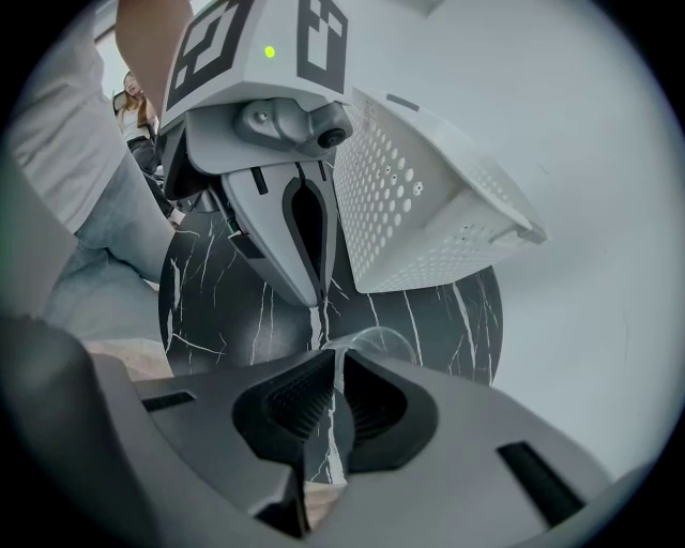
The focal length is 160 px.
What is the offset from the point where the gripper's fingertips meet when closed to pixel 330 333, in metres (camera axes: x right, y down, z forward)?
(-0.012, 0.033, 0.117)

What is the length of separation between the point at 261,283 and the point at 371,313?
0.577 feet

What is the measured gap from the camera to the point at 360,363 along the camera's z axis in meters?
0.088

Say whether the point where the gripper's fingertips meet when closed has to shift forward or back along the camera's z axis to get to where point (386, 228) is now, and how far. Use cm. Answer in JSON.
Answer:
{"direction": "forward", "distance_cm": 4.2}

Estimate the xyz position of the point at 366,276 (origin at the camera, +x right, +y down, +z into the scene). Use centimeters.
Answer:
(3.1, 0.4, 21.2)

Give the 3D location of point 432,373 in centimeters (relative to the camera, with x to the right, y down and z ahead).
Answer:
(4.3, 4.7, 6.4)

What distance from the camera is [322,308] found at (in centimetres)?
23.5

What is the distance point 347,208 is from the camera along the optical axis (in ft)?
0.846

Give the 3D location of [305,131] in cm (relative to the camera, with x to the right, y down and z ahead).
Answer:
(-1.9, -7.1, 6.4)

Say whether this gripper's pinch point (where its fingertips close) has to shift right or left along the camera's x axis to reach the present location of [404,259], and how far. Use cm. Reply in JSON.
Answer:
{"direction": "right", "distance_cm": 6.3}

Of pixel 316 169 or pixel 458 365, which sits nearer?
pixel 316 169

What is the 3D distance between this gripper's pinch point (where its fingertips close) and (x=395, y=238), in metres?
0.104

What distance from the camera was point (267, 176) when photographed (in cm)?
6.9

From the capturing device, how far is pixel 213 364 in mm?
166

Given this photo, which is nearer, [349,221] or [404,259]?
[404,259]

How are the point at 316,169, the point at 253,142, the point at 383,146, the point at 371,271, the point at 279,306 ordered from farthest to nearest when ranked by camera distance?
the point at 279,306, the point at 371,271, the point at 383,146, the point at 316,169, the point at 253,142

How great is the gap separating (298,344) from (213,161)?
214 millimetres

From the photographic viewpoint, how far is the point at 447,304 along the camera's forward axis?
296 mm

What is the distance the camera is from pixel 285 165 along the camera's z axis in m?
0.078

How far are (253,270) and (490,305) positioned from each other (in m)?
0.539

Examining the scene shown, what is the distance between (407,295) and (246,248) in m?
0.265

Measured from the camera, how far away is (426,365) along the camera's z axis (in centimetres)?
23.5

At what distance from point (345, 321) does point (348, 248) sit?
0.397 ft

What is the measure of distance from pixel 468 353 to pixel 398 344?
0.894ft

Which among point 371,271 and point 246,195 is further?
point 371,271

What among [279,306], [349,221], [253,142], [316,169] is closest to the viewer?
[253,142]

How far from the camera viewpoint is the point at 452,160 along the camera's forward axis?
0.206ft
